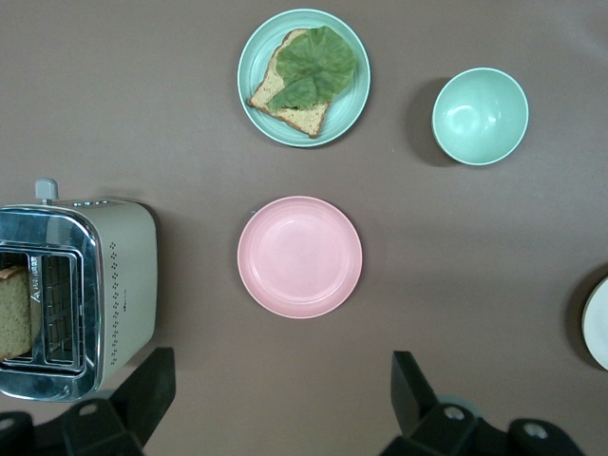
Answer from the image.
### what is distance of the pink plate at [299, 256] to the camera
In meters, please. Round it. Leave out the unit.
0.61

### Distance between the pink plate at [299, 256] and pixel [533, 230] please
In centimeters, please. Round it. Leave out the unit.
38

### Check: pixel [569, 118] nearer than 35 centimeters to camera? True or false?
False.

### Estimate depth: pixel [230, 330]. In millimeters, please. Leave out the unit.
630

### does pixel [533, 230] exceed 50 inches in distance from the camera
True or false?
False.

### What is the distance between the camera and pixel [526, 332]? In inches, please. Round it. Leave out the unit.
24

